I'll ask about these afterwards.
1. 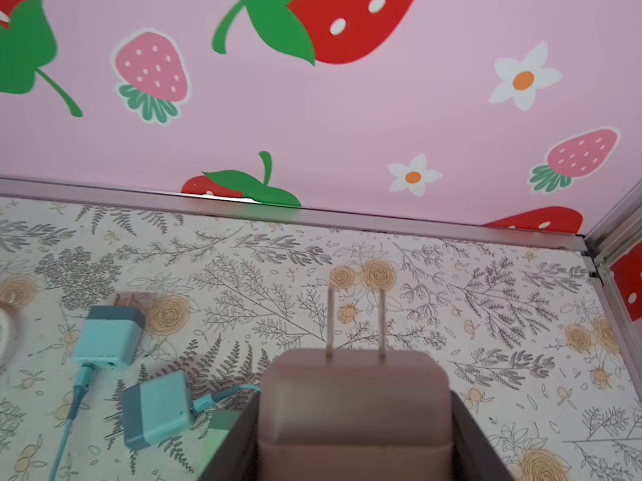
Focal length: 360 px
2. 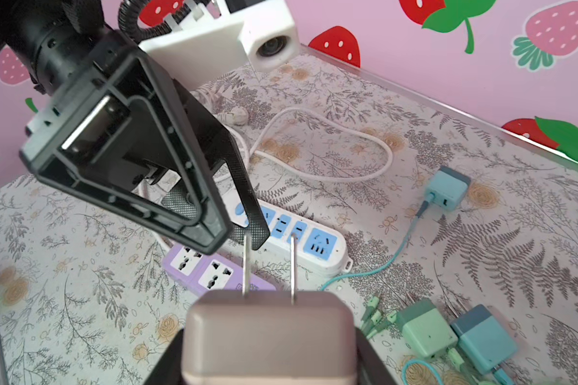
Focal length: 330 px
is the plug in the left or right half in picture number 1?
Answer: left
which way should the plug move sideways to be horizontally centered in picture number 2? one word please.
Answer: left
